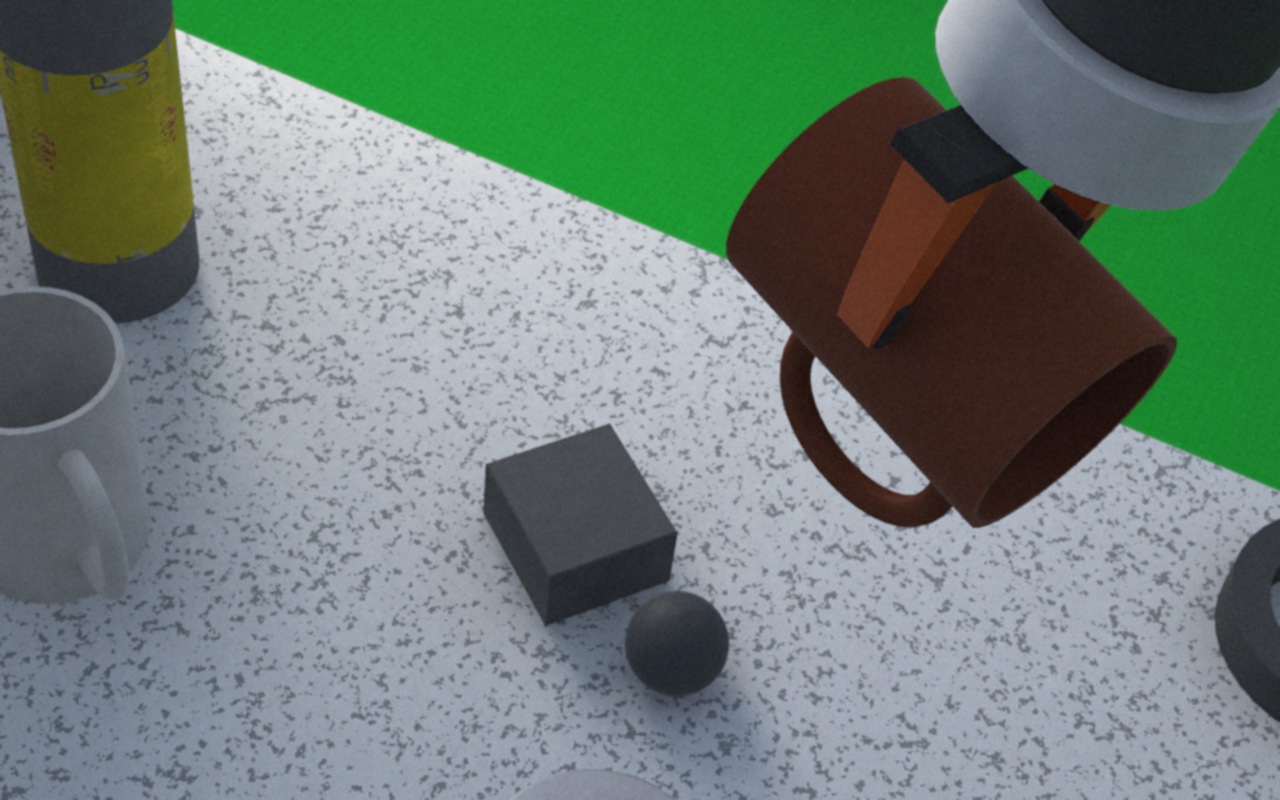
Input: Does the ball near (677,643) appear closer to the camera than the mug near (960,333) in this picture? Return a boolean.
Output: false
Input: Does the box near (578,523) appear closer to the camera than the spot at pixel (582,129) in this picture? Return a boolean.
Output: true
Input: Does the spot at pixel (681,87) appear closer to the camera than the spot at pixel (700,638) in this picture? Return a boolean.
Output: false
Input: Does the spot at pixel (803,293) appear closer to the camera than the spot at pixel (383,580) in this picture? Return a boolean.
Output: true
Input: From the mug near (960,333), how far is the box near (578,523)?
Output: 33.2 cm
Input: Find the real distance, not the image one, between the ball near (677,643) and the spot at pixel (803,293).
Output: 27.2 cm
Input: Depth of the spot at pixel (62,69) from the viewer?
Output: 82.8 cm
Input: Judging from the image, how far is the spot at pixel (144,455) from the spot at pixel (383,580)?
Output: 12.5 cm
